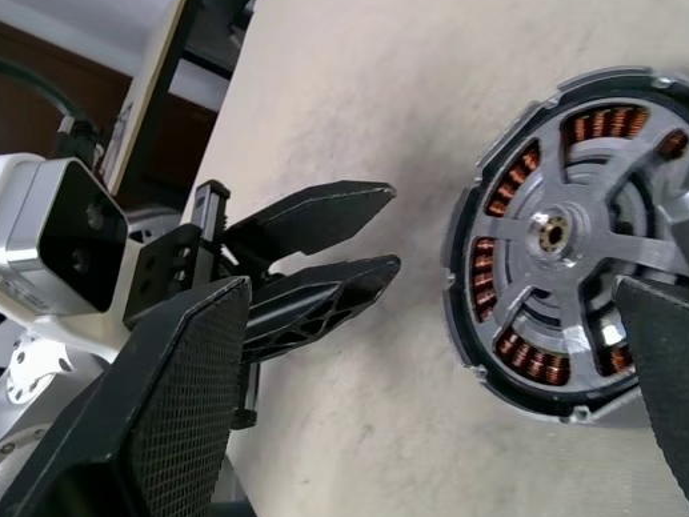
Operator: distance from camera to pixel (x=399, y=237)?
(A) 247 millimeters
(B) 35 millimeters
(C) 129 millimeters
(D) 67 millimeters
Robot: A
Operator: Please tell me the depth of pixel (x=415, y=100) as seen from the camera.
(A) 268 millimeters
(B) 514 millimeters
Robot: A
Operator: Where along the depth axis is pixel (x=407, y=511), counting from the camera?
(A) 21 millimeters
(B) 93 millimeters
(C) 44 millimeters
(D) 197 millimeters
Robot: D
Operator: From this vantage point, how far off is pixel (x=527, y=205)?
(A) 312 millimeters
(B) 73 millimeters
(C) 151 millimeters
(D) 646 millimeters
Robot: C
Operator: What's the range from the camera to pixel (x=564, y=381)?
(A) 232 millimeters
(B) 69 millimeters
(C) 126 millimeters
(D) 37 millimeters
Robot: C
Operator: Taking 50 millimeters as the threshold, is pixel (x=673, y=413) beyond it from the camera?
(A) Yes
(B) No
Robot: A
